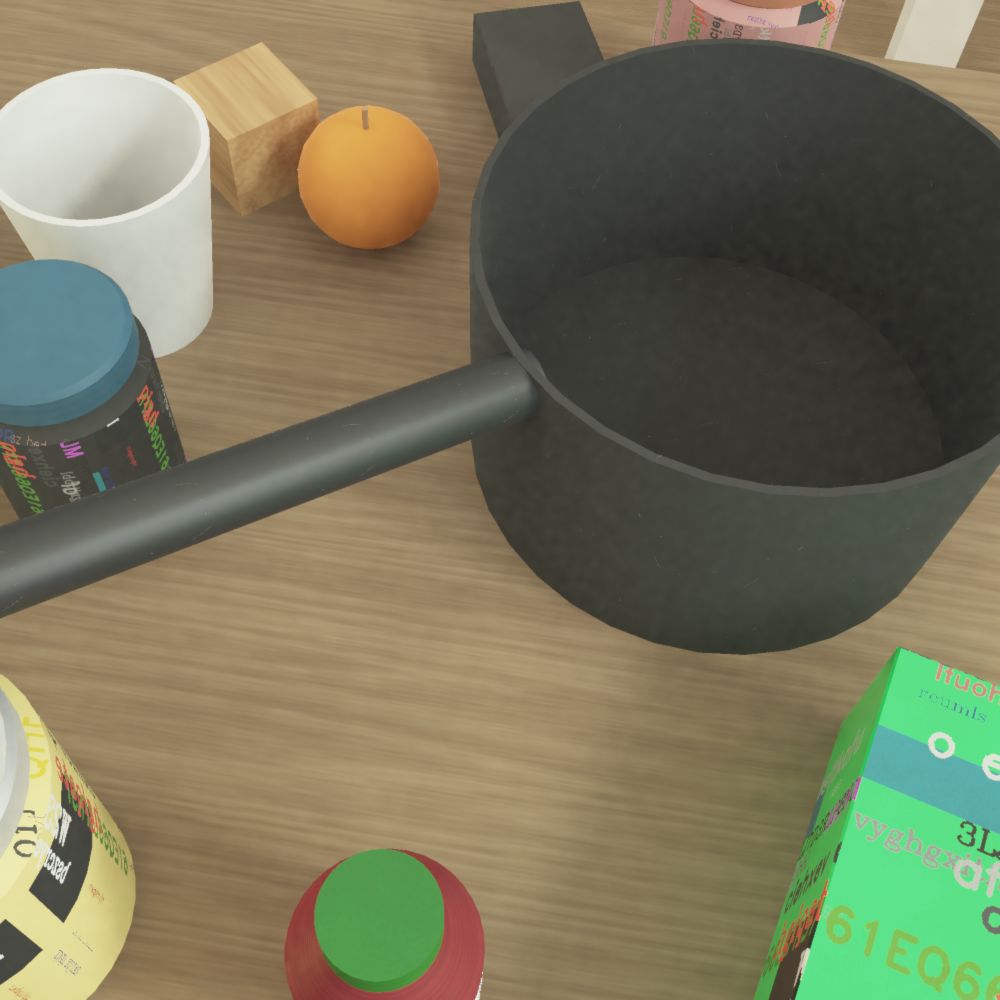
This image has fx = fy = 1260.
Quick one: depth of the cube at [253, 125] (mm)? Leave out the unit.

531

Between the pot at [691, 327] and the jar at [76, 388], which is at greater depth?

pot

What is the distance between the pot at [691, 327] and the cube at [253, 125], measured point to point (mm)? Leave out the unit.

204

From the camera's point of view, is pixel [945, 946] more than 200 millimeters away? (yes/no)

yes

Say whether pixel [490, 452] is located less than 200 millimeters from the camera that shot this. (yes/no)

no

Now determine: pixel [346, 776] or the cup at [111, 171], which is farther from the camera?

cup at [111, 171]

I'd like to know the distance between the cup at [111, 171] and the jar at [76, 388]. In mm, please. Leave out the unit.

164

